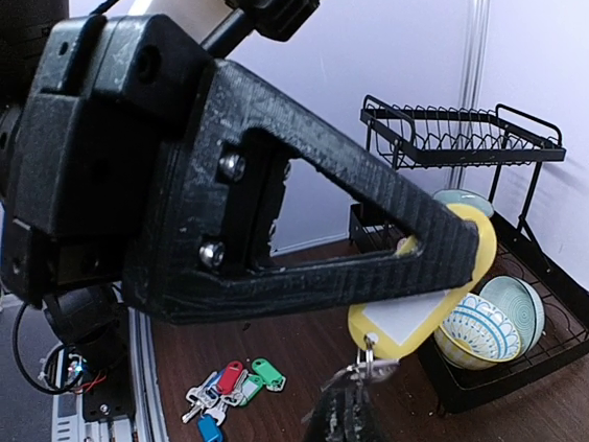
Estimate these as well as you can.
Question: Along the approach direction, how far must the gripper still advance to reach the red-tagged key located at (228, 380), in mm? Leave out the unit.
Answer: 205

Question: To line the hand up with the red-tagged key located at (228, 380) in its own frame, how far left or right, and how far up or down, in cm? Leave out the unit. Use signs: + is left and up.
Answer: [+13.3, -24.6]

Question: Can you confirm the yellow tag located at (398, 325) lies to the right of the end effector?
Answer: yes

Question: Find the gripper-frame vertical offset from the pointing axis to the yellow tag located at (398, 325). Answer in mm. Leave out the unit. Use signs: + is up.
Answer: +22

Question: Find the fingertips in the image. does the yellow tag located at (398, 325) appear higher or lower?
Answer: higher

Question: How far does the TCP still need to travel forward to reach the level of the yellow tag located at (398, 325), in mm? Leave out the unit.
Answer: 10

